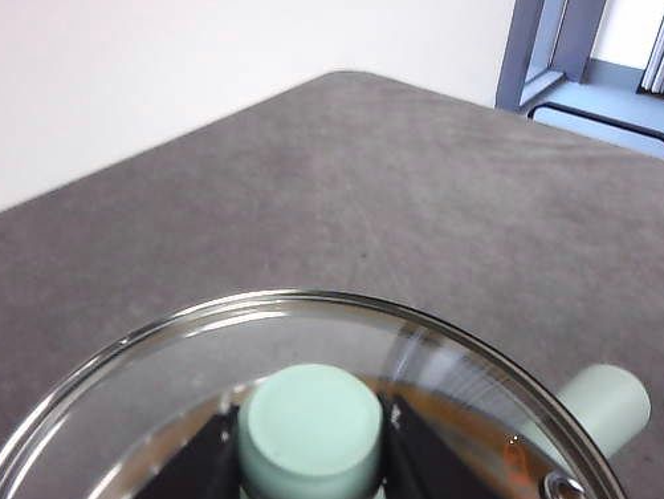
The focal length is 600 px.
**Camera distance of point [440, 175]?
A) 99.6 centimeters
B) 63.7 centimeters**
B

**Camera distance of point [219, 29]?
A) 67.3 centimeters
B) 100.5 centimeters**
A

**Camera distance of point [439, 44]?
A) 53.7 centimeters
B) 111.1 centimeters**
B

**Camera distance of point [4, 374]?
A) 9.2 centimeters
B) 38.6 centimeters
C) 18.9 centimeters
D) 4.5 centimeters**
B

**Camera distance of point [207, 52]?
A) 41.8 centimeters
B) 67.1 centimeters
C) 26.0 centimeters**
B

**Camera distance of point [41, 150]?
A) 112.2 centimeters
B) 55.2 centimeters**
B

